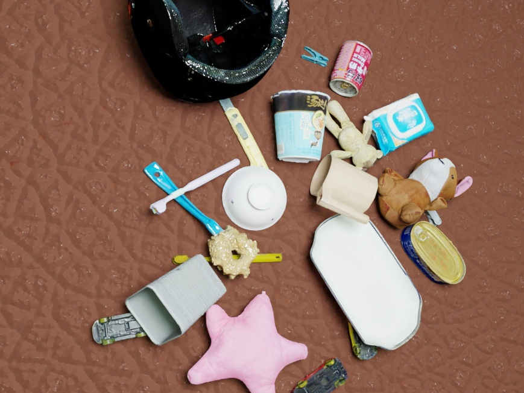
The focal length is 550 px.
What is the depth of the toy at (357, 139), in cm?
108.6
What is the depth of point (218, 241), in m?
0.922
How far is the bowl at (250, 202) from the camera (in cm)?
97.8
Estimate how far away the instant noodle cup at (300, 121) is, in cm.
102.6
